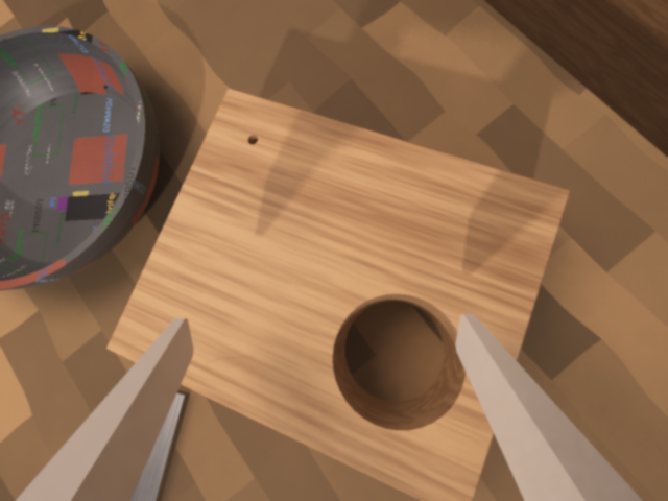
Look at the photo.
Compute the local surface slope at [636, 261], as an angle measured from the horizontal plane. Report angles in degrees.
0

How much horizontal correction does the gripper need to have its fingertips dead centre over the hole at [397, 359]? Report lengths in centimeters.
2.3

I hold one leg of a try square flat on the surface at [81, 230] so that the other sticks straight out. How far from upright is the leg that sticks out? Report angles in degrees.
0

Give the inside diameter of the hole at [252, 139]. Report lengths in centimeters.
0.4

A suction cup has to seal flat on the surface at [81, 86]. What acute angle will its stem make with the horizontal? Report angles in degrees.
42

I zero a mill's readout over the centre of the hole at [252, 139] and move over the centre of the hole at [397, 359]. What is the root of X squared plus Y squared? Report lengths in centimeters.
10.2

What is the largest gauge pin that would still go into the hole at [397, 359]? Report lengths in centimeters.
4.6

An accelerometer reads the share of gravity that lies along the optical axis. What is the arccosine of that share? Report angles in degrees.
13

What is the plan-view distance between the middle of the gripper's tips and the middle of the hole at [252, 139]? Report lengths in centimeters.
8.3

